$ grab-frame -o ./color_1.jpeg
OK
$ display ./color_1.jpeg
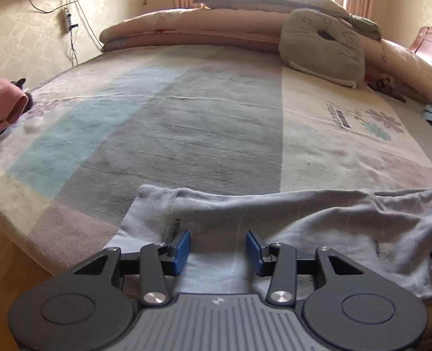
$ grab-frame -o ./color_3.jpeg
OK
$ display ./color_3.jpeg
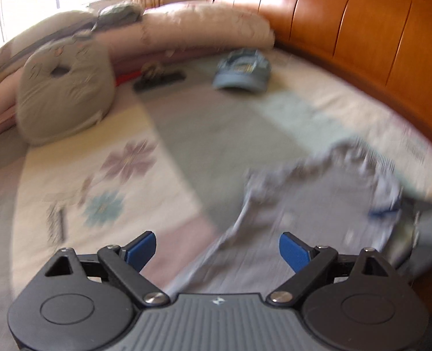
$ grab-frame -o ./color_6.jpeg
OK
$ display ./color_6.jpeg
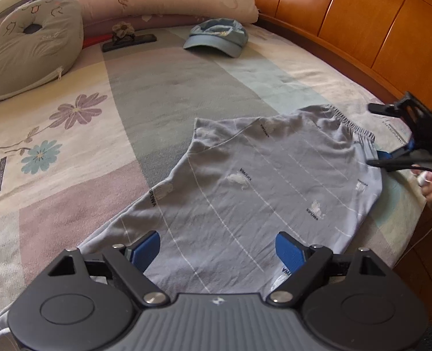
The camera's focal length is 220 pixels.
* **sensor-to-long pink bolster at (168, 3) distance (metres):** 0.56
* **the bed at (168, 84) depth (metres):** 0.36
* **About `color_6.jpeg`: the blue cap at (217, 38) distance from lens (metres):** 0.49
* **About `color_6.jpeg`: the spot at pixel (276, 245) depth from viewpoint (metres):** 0.14
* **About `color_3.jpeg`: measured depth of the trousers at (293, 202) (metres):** 0.31
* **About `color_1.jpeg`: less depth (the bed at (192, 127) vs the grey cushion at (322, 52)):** bed
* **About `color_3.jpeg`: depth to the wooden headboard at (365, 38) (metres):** 0.53
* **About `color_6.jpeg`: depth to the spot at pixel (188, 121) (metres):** 0.30
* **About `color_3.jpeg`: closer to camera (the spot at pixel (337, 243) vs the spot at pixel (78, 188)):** spot at pixel (337, 243)
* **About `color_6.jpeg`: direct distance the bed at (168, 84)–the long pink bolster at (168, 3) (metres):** 0.48
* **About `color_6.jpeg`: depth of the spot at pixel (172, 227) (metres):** 0.20
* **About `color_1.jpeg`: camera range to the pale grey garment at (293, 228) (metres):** 0.16
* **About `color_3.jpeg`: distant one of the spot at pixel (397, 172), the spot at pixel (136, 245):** spot at pixel (397, 172)
